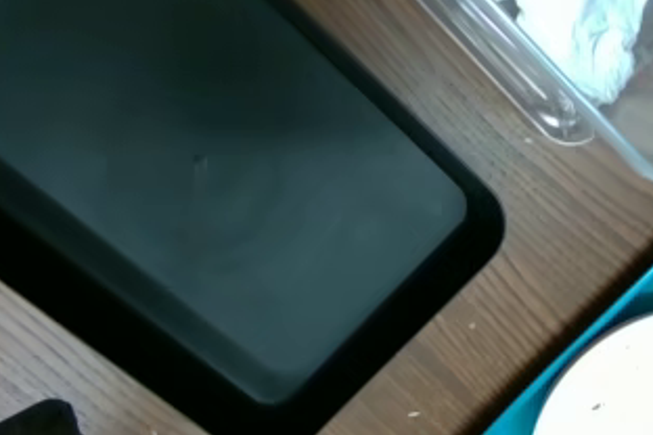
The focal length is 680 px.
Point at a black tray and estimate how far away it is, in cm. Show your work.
Pixel: (95, 101)
Edges: (24, 294), (298, 11)
Size in the image = sqrt((298 - 24)^2 + (294 - 11)^2) = 394 px
Physical size: about 20.2 cm
Depth = focal length * physical size / size in the image = 680 * 20.2 / 394 = 34.9 cm
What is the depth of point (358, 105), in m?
0.35
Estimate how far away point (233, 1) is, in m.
0.33
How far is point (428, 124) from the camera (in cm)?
36.0
